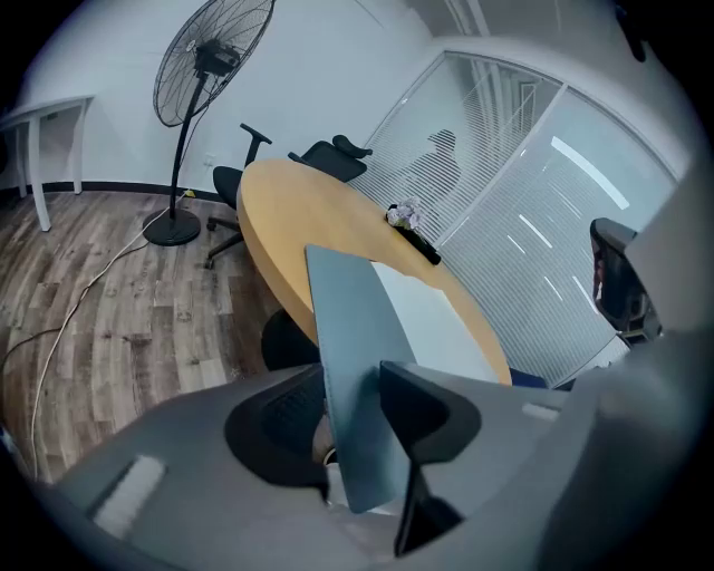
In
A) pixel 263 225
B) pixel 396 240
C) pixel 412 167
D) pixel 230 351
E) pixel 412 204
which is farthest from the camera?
pixel 412 167

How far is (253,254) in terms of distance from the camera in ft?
0.44

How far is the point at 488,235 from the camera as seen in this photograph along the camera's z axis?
74.7cm

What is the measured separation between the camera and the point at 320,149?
3.629ft

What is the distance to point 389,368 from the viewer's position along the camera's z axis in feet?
0.28

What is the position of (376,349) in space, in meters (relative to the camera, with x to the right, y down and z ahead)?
(0.020, 0.054, 0.125)

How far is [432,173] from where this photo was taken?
936 mm

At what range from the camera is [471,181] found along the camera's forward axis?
780 mm

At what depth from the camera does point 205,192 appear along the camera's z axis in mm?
1098

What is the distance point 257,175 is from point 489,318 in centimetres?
108.8

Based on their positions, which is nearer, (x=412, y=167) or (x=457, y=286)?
(x=457, y=286)

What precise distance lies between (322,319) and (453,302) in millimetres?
382

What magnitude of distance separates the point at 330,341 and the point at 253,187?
0.21 meters

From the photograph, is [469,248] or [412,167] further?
[412,167]

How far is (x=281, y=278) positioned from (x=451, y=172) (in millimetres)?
1216

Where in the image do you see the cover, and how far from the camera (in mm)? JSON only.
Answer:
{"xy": [350, 358], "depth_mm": 108}

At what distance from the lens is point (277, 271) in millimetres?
119

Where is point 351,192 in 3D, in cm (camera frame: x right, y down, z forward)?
(0.4, -36.8, 64.8)
